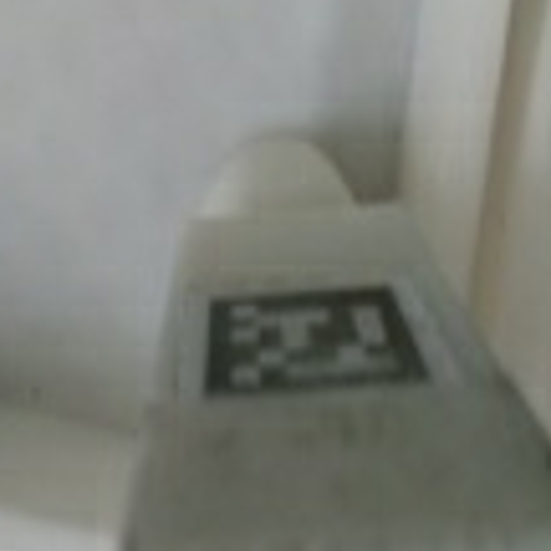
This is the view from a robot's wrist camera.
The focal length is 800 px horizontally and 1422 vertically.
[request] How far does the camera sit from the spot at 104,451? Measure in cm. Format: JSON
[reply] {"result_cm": 14.0}
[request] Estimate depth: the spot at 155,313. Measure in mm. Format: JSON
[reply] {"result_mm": 144}
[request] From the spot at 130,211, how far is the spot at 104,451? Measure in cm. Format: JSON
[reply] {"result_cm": 2.4}
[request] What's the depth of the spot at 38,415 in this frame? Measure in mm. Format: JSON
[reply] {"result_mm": 143}
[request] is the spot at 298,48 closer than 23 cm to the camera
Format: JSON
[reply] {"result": true}
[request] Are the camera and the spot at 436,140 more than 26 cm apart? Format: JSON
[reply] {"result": false}
